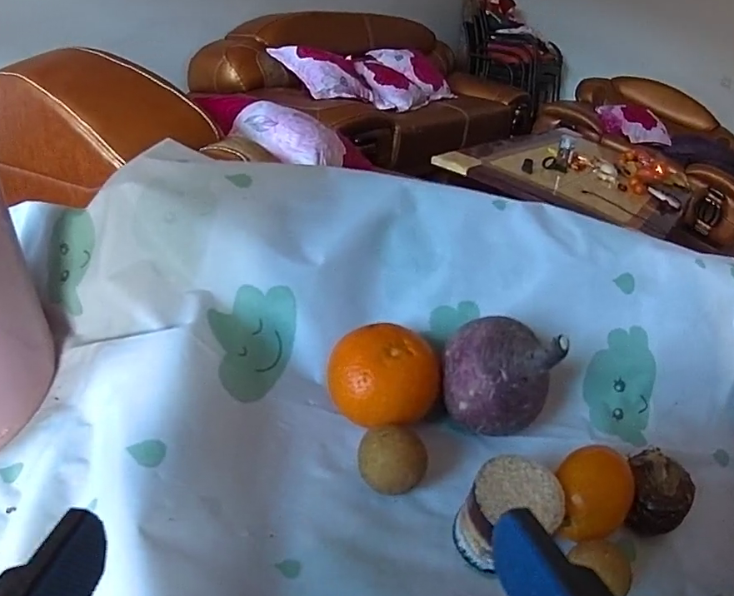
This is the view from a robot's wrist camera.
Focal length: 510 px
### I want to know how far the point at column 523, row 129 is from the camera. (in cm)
Approximately 341.5 cm.

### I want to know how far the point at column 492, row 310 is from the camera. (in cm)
Approximately 24.8 cm.

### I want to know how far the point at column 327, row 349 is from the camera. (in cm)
Approximately 23.3 cm.

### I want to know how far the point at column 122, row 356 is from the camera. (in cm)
Approximately 19.3 cm.

